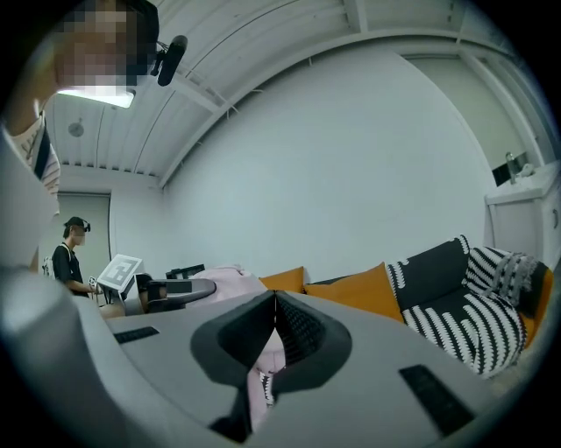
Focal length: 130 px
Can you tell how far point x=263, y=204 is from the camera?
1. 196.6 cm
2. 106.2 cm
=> 2
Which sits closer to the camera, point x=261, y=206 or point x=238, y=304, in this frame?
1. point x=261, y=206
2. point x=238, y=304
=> 2
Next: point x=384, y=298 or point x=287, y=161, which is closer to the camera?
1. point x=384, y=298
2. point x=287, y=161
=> 1
